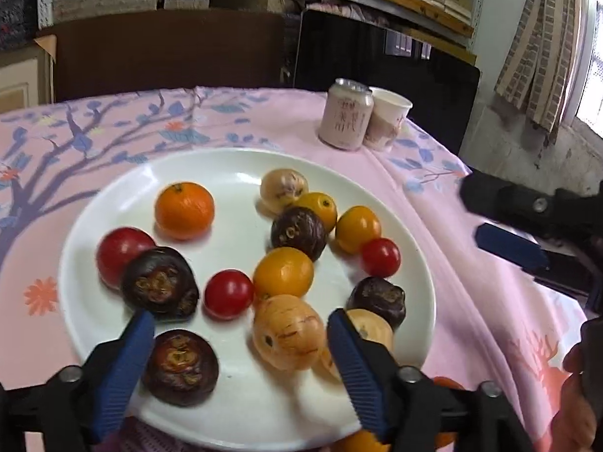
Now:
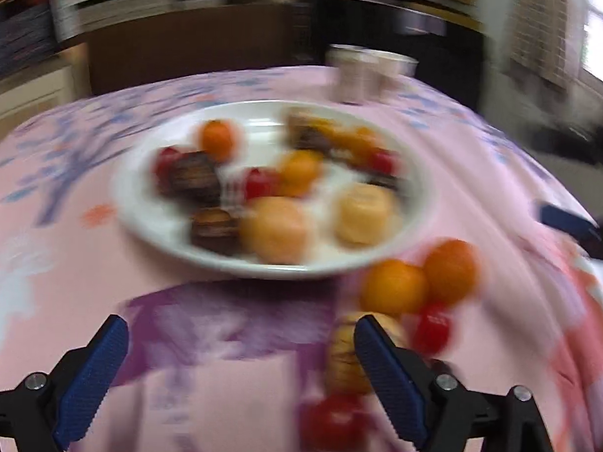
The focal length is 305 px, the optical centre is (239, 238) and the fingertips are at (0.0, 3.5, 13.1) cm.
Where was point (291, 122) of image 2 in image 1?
[278, 194]
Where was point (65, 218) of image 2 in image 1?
[5, 291]
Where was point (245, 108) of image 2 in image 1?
[223, 157]
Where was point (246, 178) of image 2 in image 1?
[221, 287]
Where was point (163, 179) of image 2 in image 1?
[116, 280]
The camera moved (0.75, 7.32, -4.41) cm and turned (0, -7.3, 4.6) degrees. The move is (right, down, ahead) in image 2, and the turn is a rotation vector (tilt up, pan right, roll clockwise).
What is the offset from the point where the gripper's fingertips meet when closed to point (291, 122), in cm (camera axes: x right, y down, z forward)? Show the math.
In image 1: (278, 194)
Lens distortion: too large to triangulate
Depth ≈ 28.0 cm
Right of the camera ≈ 5.1 cm
Down from the camera ≈ -11.3 cm
From the fingertips = (right, down, depth) - fingertips = (5.1, -11.3, 28.0) - (0.0, 3.5, 13.1) = (5.1, -14.8, 14.9) cm
Would the fingertips close on that exact spot? no
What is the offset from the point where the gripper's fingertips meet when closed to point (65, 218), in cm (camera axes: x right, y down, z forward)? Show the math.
In image 1: (5, 291)
Lens distortion: too large to triangulate
Depth ≈ 24.8 cm
Right of the camera ≈ -16.0 cm
Down from the camera ≈ -1.8 cm
From the fingertips = (right, down, depth) - fingertips = (-16.0, -1.8, 24.8) - (0.0, 3.5, 13.1) = (-16.0, -5.3, 11.7) cm
Would the fingertips close on that exact spot? no
